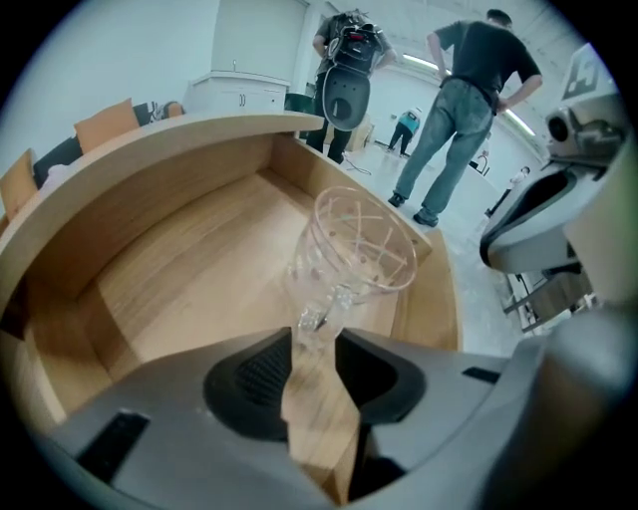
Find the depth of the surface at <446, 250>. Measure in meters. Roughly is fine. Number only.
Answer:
0.16
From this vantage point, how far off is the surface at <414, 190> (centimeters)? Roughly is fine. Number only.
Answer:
154
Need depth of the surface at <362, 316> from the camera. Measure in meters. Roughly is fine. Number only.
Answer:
0.16
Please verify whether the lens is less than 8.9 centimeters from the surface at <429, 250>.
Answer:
No
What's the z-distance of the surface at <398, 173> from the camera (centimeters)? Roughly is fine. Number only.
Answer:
187
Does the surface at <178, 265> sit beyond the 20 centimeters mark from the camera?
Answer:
No
